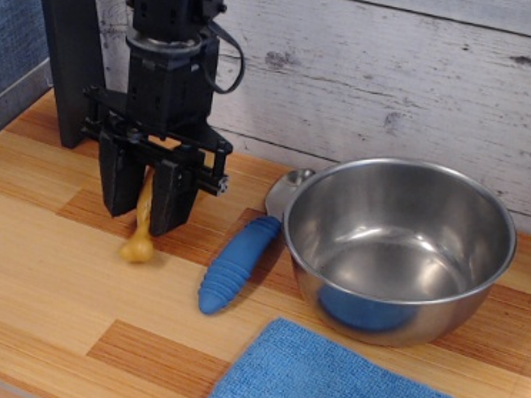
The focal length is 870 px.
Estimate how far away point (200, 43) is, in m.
0.466
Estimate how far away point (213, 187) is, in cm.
47.6
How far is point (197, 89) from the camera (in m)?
0.483
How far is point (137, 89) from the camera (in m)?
0.470
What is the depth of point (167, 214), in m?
0.493
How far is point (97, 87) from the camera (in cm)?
50.7
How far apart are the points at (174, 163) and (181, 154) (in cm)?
0.8
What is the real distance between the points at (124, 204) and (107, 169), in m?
0.029
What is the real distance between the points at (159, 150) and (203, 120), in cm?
3.0
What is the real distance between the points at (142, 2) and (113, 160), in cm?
9.3
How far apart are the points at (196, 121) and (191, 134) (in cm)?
1.8
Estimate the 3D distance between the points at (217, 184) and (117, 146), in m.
0.066
